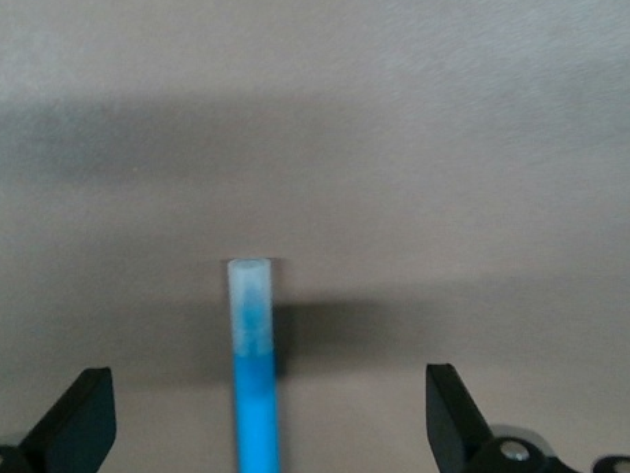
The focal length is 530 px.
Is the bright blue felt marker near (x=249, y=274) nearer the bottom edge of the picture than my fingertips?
No

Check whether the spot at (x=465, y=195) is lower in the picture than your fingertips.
No

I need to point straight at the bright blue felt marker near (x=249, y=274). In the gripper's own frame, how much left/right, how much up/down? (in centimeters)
Left by 1.0 centimeters, up by 2.1 centimeters

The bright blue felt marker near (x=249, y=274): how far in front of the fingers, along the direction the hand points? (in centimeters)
~3.8 centimeters

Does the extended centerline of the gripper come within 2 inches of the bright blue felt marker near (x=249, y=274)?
Yes

